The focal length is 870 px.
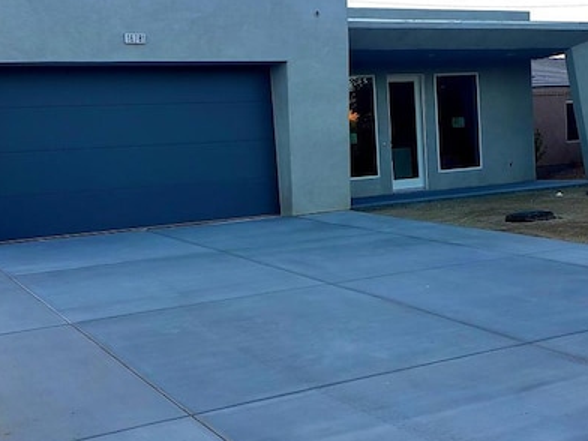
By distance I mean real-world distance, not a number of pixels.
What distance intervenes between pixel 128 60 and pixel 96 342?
7652mm

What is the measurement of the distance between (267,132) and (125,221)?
3.01 metres

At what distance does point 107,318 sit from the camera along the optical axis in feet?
25.4

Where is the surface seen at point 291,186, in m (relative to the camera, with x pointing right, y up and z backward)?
(-0.04, 0.59, -15.24)

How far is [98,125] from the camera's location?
14.0 m

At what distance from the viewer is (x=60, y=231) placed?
13.8 metres

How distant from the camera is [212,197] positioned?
14952mm

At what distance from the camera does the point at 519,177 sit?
20624 mm

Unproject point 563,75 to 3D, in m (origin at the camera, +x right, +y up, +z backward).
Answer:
(9.16, 4.92, -29.70)

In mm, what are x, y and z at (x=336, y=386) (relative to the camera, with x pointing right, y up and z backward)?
(274, -1062, -5560)

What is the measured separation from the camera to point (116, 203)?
14.2m

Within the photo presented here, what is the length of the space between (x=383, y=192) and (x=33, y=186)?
7870mm

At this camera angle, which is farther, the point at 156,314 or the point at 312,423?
the point at 156,314

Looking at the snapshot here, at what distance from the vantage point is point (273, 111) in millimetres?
15513

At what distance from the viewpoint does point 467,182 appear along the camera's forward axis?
65.0 feet

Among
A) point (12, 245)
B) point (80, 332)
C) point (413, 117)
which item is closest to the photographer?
point (80, 332)

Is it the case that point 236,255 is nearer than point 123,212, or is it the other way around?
point 236,255

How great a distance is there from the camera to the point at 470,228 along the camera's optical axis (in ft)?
41.8

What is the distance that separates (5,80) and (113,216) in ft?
8.68

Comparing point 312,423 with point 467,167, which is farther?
point 467,167

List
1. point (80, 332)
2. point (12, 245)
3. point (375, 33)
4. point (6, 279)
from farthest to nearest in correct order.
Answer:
point (375, 33)
point (12, 245)
point (6, 279)
point (80, 332)

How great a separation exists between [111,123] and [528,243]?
6.89m

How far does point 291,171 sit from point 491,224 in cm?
368
